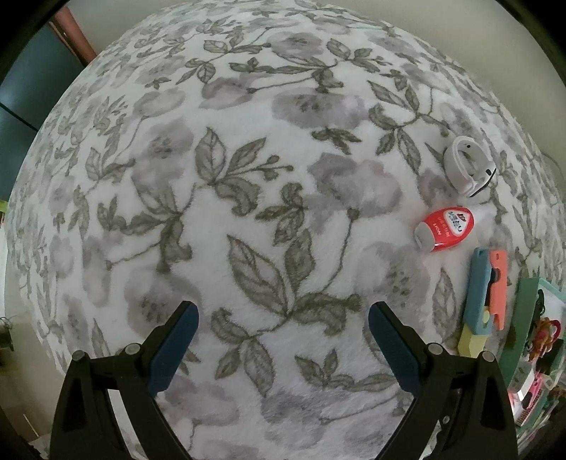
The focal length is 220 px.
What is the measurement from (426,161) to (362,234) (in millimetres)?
91

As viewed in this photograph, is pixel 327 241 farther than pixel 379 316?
Yes

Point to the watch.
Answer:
(467, 166)

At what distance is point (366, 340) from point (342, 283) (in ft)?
0.142

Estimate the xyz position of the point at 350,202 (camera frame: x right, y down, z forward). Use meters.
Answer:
(0.046, -0.027, 0.139)

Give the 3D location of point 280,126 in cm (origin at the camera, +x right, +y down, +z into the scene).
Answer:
(-0.1, -8.9, 14.9)

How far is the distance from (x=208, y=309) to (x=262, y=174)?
0.097 meters

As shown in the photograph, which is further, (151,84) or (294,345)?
(151,84)

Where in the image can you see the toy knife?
(485,294)

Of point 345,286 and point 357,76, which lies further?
point 357,76

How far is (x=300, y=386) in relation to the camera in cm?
12.3

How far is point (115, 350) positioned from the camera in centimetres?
12.8

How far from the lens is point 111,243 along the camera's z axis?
14.0cm

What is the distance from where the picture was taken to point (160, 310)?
0.434ft

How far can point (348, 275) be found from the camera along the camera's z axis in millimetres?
133

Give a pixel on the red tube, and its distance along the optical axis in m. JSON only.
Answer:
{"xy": [446, 230], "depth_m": 0.115}

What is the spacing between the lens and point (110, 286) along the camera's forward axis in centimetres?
13.6

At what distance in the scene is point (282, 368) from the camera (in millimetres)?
126

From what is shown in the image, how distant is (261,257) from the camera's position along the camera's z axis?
13.6cm

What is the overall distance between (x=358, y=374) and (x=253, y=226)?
12.4 cm
